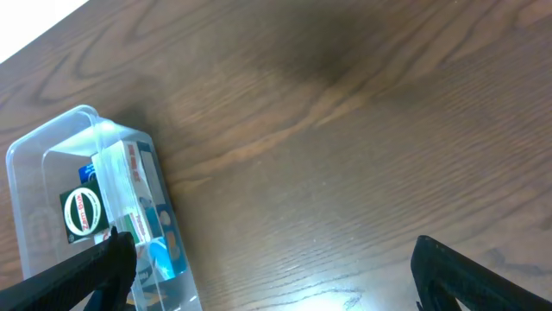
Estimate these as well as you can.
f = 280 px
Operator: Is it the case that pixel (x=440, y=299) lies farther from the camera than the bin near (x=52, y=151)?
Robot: no
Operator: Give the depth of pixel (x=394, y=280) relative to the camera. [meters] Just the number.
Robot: 0.280
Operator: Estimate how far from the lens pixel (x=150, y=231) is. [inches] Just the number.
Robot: 12.0
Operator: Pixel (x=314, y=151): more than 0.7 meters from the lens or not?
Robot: no
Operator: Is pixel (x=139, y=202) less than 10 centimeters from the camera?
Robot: no
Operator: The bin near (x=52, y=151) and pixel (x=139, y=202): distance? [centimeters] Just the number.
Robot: 13.9
